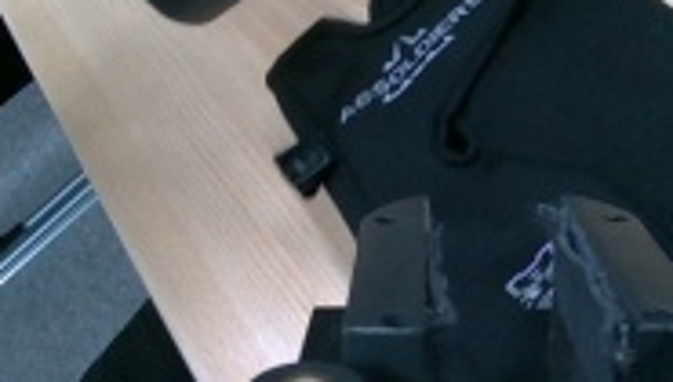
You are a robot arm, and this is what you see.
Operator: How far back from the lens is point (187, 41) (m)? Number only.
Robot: 0.332
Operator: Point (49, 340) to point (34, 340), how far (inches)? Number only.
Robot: 1.2
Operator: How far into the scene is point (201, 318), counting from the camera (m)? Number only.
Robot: 0.247
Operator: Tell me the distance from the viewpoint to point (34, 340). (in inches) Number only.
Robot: 52.3
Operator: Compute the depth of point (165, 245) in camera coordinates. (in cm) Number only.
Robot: 27.3
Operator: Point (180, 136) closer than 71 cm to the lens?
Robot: yes
